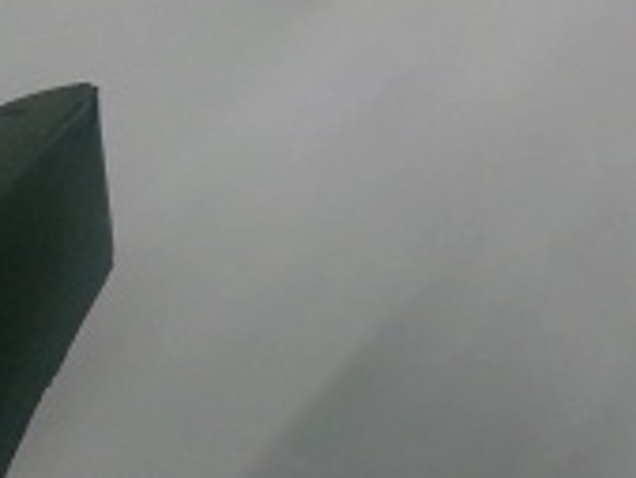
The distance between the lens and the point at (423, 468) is 12.6 cm.
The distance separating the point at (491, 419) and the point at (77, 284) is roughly 6.7 cm.
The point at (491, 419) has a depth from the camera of 12.9 cm.
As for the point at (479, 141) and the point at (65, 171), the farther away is the point at (479, 141).
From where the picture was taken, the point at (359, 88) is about 16.7 cm away.
